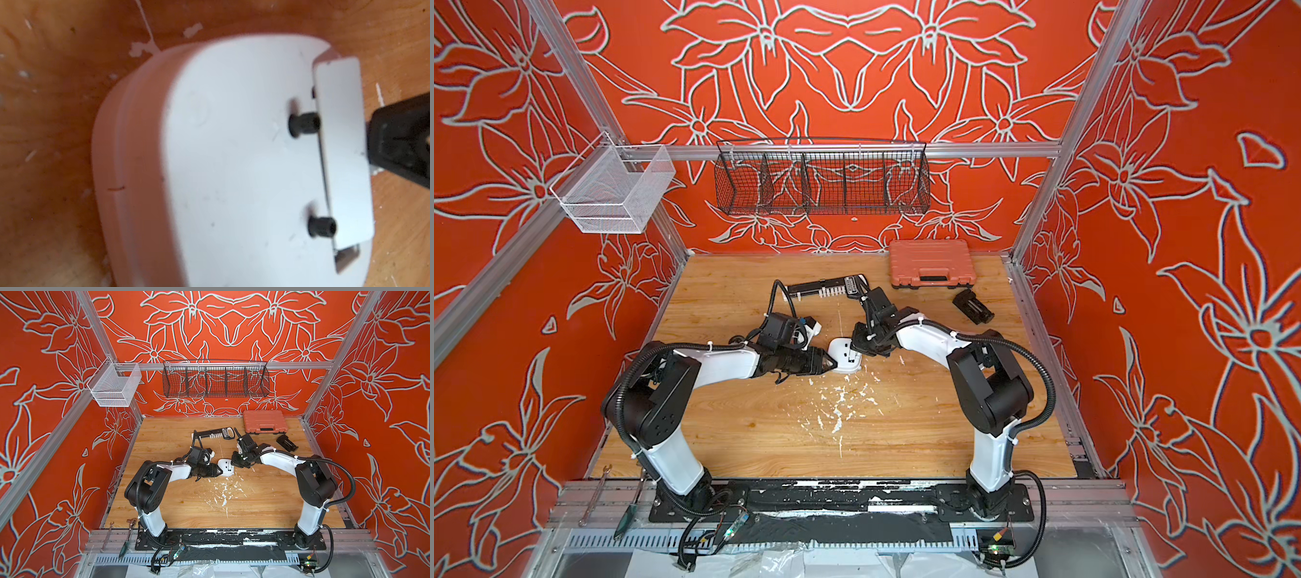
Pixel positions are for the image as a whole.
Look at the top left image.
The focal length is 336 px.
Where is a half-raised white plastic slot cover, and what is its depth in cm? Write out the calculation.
Location: (341, 144)
Edges: (335, 58), (353, 245)
Size in pixels = √((353 − 335)² + (245 − 58)²) = 188 px
Physical size ≈ 5.7 cm
Depth = focal length × physical size / size in pixels = 336 × 5.7 / 188 = 10.2 cm
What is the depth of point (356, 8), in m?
0.200
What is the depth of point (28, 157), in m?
0.087
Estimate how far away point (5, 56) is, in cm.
8.4
